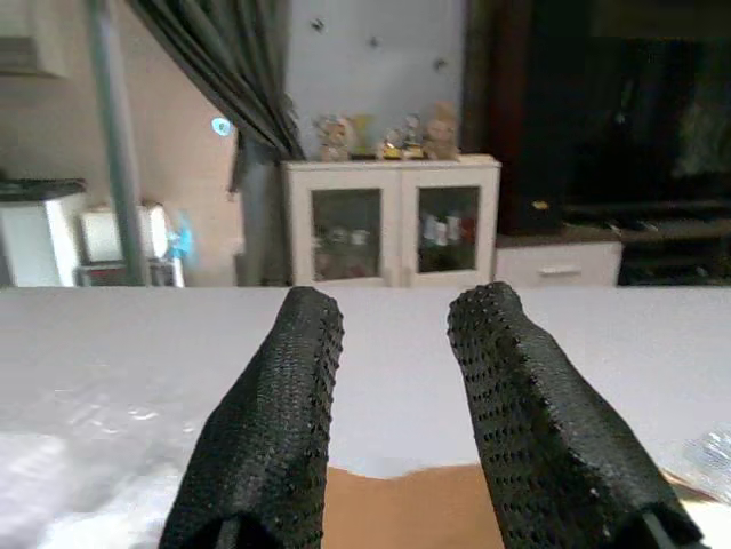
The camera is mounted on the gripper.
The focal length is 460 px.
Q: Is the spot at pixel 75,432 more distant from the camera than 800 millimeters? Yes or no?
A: no
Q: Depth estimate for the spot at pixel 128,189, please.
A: 1557 millimeters
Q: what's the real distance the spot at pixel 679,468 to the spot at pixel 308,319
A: 368 millimeters
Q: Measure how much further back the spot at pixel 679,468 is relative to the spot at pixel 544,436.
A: 268 millimeters
